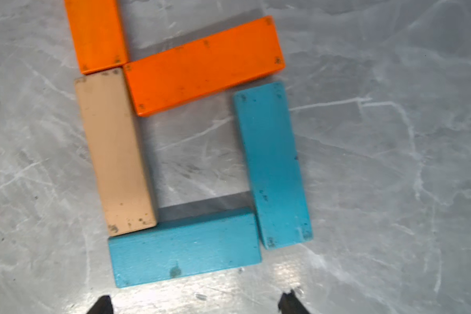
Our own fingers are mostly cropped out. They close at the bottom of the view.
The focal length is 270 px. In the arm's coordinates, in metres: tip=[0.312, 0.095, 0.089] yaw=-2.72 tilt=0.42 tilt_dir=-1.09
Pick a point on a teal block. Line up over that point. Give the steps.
Teal block: pixel (194, 245)
Where the gripper would land: (202, 245)
Offset right in the picture ≈ -0.004 m
Offset up in the picture ≈ 0.000 m
Picture right, in the arm's axes = (cos(yaw), sin(yaw)) = (cos(-2.72), sin(-2.72)) = (-0.912, -0.409)
Picture up, in the arm's axes = (-sin(yaw), cos(yaw)) = (0.409, -0.912)
Move = offset right × picture right + offset up × picture up = -0.004 × (-0.912, -0.409) + 0.000 × (0.409, -0.912) = (0.004, 0.002) m
New position = tip + move = (0.312, 0.095) + (0.004, 0.002) = (0.316, 0.097) m
Distance to move = √(0.004² + 0.002²) = 0.004 m
Lined up before the move (within 0.02 m)? 0.004 < 0.02, so yes
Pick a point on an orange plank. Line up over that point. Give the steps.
Orange plank: pixel (238, 55)
Where the gripper would land: (202, 245)
Offset right in the picture ≈ 0.022 m
Offset up in the picture ≈ 0.104 m
Picture right, in the arm's axes = (cos(yaw), sin(yaw)) = (cos(-2.72), sin(-2.72)) = (-0.912, -0.409)
Picture up, in the arm's axes = (-sin(yaw), cos(yaw)) = (0.409, -0.912)
Move = offset right × picture right + offset up × picture up = 0.022 × (-0.912, -0.409) + 0.104 × (0.409, -0.912) = (0.022, -0.104) m
New position = tip + move = (0.312, 0.095) + (0.022, -0.104) = (0.334, -0.009) m
Distance to move = √(0.022² + (-0.104)²) = 0.106 m
Lined up before the move (within 0.02 m)? 0.106 ≥ 0.02, so no
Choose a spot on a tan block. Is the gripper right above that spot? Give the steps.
Tan block: pixel (112, 132)
Where the gripper would land: (202, 245)
Offset right in the picture ≈ -0.053 m
Offset up in the picture ≈ 0.063 m
Picture right, in the arm's axes = (cos(yaw), sin(yaw)) = (cos(-2.72), sin(-2.72)) = (-0.912, -0.409)
Picture up, in the arm's axes = (-sin(yaw), cos(yaw)) = (0.409, -0.912)
Move = offset right × picture right + offset up × picture up = -0.053 × (-0.912, -0.409) + 0.063 × (0.409, -0.912) = (0.074, -0.036) m
New position = tip + move = (0.312, 0.095) + (0.074, -0.036) = (0.386, 0.059) m
Distance to move = √(0.074² + (-0.036)²) = 0.082 m
Lined up (within 0.02 m)? 0.082 ≥ 0.02, so no
